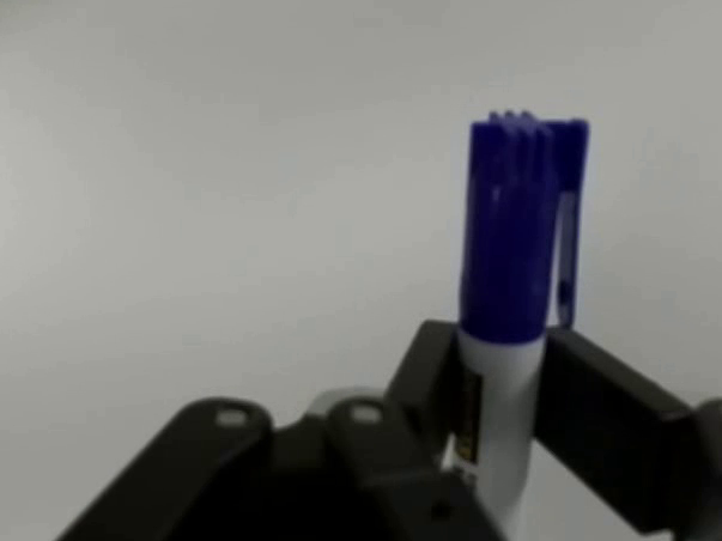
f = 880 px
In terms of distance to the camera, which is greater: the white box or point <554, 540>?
Not in frame
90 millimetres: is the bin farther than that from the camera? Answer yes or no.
Bin not visible
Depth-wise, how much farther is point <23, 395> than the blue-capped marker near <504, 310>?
~248 millimetres
